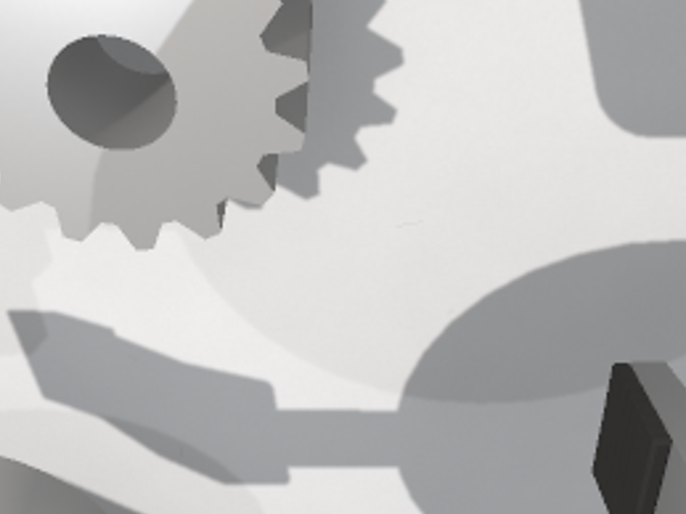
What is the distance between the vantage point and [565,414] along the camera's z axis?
0.476ft

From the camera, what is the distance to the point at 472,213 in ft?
0.384

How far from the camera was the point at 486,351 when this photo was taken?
135mm

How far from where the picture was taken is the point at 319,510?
0.163 meters
